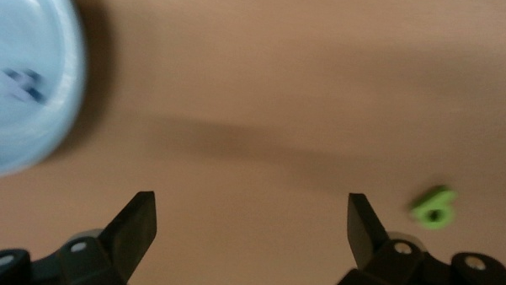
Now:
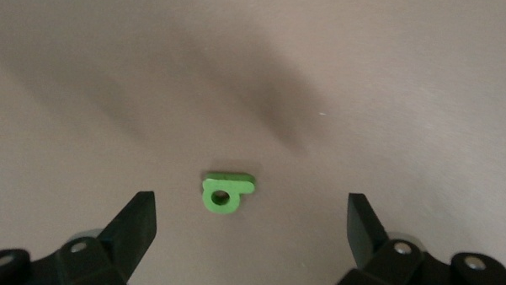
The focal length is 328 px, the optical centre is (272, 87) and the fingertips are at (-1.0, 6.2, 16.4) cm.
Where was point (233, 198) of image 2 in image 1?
[444, 214]
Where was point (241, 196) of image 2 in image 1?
[450, 211]
